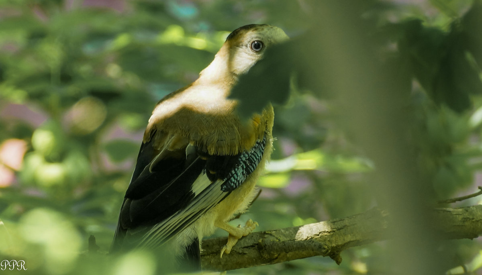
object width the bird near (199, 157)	93 mm
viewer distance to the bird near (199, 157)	568 mm
